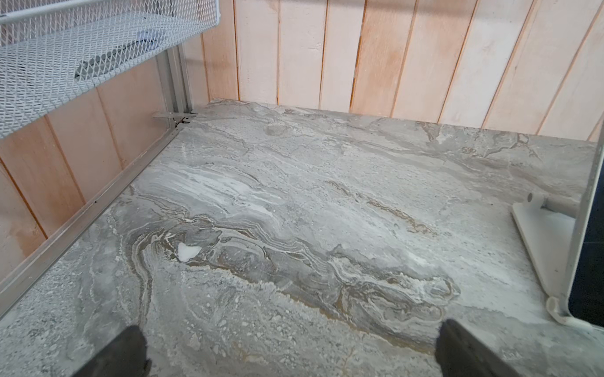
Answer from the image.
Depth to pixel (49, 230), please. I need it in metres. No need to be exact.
0.32 m.

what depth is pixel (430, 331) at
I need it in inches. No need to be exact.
9 in.

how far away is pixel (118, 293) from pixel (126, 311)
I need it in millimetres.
18 mm.

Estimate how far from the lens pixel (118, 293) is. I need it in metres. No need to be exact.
0.23 m.

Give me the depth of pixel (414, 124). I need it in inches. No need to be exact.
18 in.

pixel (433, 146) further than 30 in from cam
No.

